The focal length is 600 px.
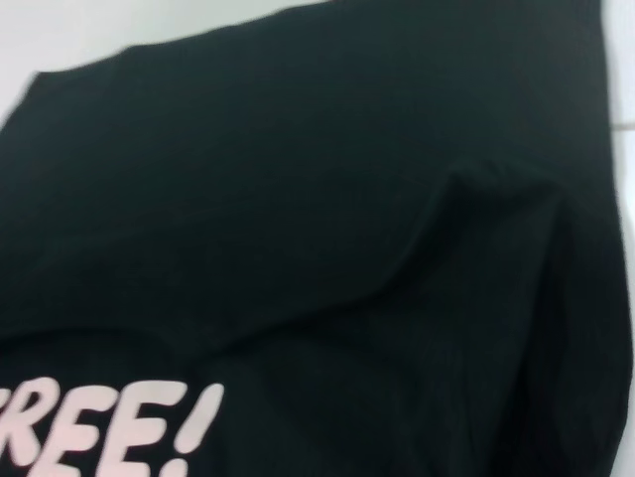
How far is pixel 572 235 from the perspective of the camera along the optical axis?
27.5 centimetres

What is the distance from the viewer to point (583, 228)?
27.5 centimetres

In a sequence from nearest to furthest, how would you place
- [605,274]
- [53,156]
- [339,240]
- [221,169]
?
1. [605,274]
2. [339,240]
3. [221,169]
4. [53,156]

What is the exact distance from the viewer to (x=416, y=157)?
343 millimetres

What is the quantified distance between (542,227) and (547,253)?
15mm

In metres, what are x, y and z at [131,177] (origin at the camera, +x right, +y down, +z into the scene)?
(-0.139, -0.045, 0.438)

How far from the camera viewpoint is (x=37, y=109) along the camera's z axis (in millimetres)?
574

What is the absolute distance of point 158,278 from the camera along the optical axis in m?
0.36

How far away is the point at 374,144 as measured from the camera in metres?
0.36

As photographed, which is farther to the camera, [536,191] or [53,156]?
[53,156]

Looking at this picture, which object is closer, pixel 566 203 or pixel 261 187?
pixel 566 203

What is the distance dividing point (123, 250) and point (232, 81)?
0.556 ft

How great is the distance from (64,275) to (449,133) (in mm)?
255

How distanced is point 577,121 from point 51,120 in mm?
447

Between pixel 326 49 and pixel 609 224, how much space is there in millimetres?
259

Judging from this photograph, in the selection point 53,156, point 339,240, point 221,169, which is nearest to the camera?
point 339,240

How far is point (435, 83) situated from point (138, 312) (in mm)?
227

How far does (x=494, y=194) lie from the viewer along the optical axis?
301 mm

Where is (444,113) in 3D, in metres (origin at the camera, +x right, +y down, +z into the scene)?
(0.072, -0.075, 0.358)

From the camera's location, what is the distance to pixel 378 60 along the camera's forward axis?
42.0 centimetres

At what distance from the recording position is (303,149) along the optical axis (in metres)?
0.39

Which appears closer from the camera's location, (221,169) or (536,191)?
(536,191)

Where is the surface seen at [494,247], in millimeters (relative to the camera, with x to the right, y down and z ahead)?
(82, 4, 290)
